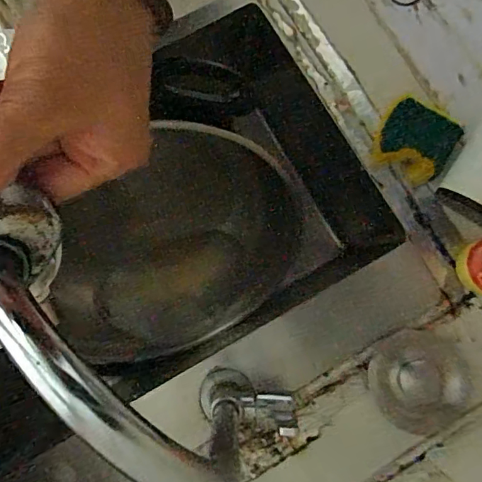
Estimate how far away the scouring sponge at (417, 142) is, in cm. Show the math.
Endpoints: (383, 115), (450, 160)
Actual size ≈ 7.8 cm
Size in the image = sqrt((450 - 383)^2 + (160 - 115)^2) = 81 px
Focal length ≈ 460 px
Distance from the camera = focal length * actual size / size in the image = 460 * 7.8 / 81 = 44.3 cm
